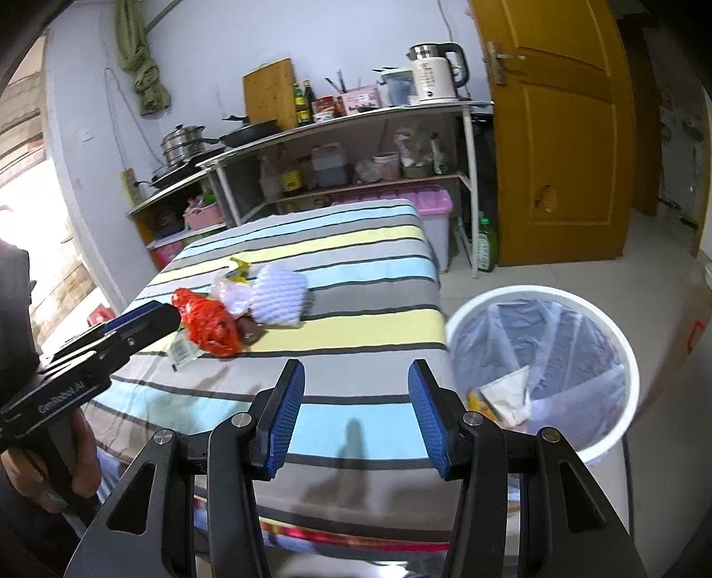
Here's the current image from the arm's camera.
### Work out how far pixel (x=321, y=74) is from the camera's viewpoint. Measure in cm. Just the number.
101.8

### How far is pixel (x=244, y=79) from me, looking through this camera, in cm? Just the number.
103.7

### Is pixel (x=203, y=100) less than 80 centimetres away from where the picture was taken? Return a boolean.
false

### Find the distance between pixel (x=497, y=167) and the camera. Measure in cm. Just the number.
87.3

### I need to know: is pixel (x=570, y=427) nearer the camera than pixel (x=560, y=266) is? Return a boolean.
true

